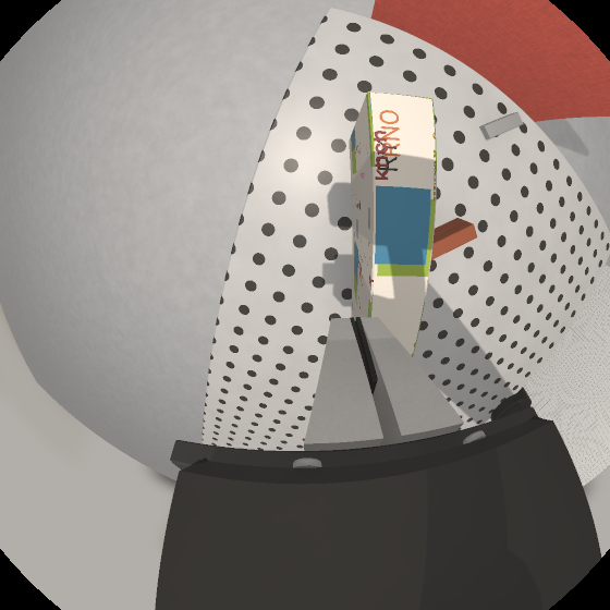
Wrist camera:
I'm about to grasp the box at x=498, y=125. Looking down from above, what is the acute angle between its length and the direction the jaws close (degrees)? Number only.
34
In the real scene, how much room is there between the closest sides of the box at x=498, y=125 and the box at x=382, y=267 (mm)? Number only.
110
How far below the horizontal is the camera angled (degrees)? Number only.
60
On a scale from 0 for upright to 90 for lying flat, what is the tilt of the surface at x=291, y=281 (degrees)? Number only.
90
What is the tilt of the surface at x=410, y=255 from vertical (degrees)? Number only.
90
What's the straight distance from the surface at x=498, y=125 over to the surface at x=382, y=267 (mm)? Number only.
218
